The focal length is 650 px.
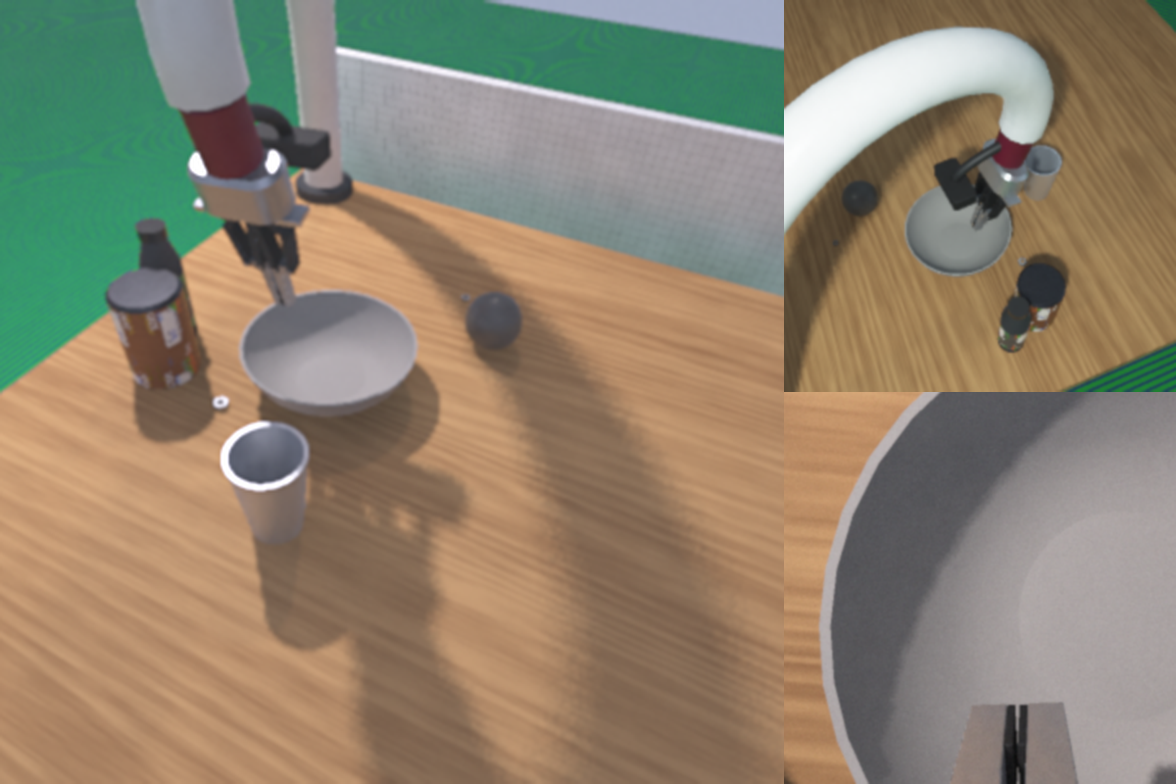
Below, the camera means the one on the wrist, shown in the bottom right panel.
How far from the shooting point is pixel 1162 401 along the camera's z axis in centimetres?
20.5

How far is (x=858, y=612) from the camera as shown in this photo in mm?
195

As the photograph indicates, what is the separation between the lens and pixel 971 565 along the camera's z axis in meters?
0.22

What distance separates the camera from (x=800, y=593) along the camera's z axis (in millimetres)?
237

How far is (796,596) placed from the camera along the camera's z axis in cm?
23.7

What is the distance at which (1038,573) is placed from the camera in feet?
0.75

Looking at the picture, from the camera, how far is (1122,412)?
0.21 m

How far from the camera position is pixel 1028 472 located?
0.716 feet

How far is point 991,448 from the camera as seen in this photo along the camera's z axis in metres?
0.21
